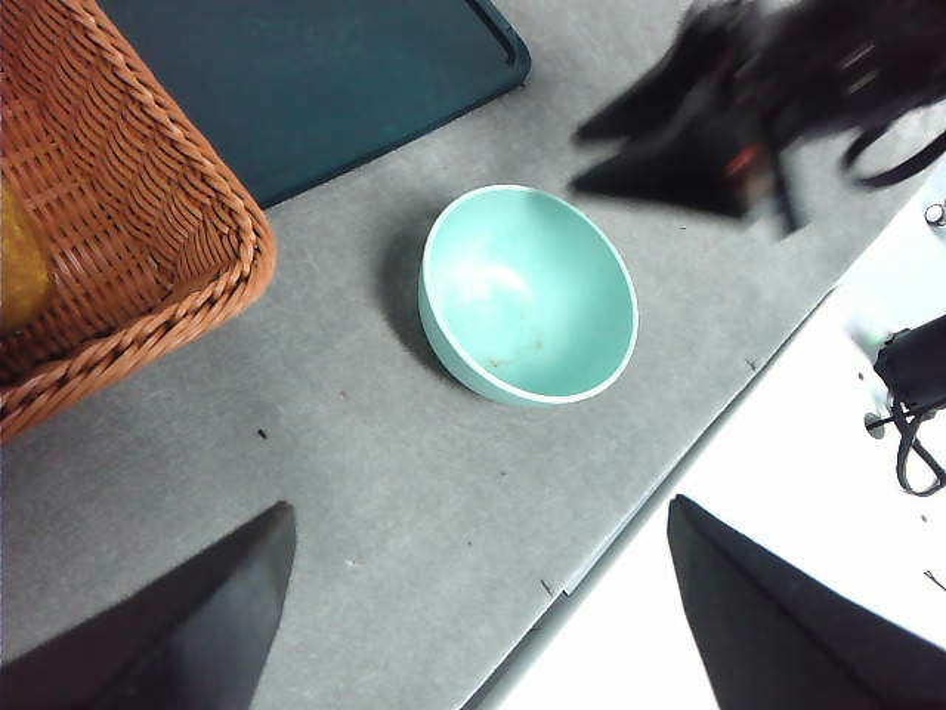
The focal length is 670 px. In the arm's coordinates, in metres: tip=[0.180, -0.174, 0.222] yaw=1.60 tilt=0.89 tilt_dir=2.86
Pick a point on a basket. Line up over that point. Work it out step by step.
Basket: at (120, 224)
Going straight down, the gripper lands at: (326, 626)
Error right in the picture ≈ -0.114 m
Error up in the picture ≈ 0.166 m
Picture right, in the arm's axes = (cos(yaw), sin(yaw)) = (cos(1.60), sin(1.60)) = (-0.029, 1.000)
Picture up, in the arm's axes = (-sin(yaw), cos(yaw)) = (-1.000, -0.029)
Move = error right × picture right + error up × picture up = -0.114 × (-0.029, 1.000) + 0.166 × (-1.000, -0.029) = (-0.163, -0.119) m
New position = tip + move = (0.180, -0.174) + (-0.163, -0.119) = (0.017, -0.293) m
Length of the move = √((-0.163)² + (-0.119)²) = 0.202 m
Lined up before moving (within 0.02 m)? 0.202 ≥ 0.02, so no
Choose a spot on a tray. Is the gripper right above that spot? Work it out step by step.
Tray: at (327, 74)
Going straight down, the gripper lands at: (326, 626)
Error right in the picture ≈ -0.033 m
Error up in the picture ≈ 0.298 m
Picture right, in the arm's axes = (cos(yaw), sin(yaw)) = (cos(1.60), sin(1.60)) = (-0.029, 1.000)
Picture up, in the arm's axes = (-sin(yaw), cos(yaw)) = (-1.000, -0.029)
Move = error right × picture right + error up × picture up = -0.033 × (-0.029, 1.000) + 0.298 × (-1.000, -0.029) = (-0.297, -0.042) m
New position = tip + move = (0.180, -0.174) + (-0.297, -0.042) = (-0.117, -0.216) m
Length of the move = √((-0.297)² + (-0.042)²) = 0.300 m
Lined up (within 0.02 m)? 0.300 ≥ 0.02, so no
